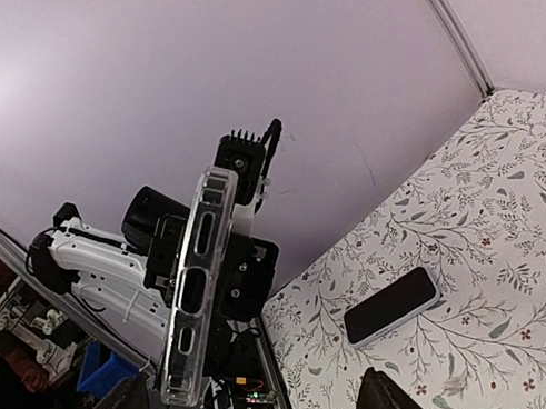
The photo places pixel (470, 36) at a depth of 69.7 centimetres.
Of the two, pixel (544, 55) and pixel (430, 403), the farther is pixel (544, 55).
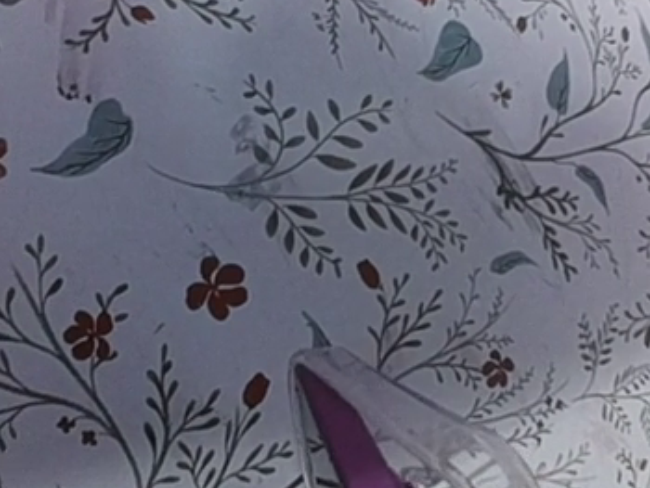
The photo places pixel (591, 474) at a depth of 23.3 centimetres.
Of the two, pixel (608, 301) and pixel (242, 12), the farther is pixel (608, 301).
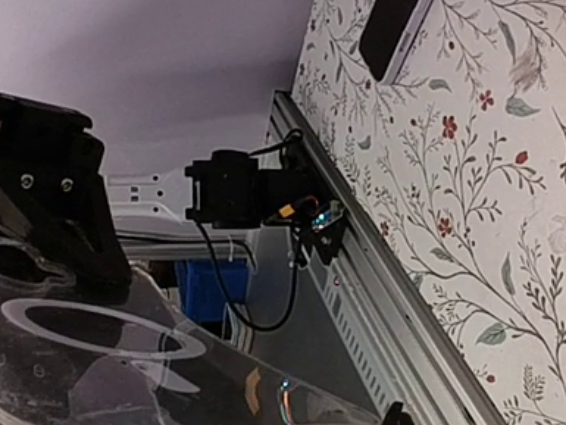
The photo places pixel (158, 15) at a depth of 64.7 centimetres.
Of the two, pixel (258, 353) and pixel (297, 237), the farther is pixel (258, 353).
